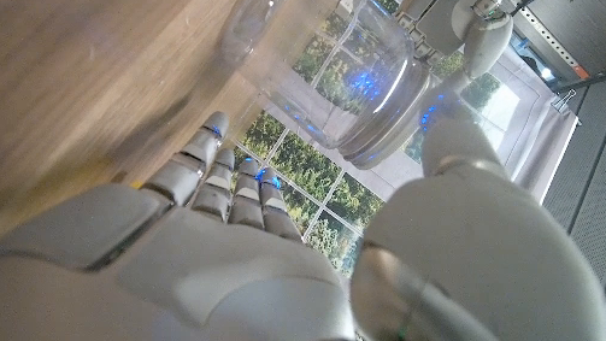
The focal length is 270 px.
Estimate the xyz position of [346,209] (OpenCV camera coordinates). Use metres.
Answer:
(0.123, 0.102, 0.783)

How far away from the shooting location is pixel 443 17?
0.326 m

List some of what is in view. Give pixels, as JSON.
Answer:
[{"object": "jar", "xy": [347, 80]}]

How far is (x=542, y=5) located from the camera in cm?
165.6

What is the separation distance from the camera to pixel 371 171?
0.805 meters

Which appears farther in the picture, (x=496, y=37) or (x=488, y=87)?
(x=488, y=87)

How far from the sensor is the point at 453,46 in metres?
0.345

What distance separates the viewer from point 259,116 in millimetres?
743

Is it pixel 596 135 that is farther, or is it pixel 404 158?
pixel 596 135

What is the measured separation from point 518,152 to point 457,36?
79.3cm

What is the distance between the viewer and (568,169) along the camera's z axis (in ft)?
5.064

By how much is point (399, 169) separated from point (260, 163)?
16.43 inches

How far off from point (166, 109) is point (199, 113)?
0.249 feet

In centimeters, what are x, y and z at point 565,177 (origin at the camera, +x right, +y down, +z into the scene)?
(142.0, 3.4, 152.7)

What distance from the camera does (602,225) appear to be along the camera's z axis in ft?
4.419

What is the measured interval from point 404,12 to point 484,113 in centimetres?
73.8

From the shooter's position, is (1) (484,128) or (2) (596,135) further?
(2) (596,135)

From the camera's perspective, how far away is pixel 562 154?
0.948 m
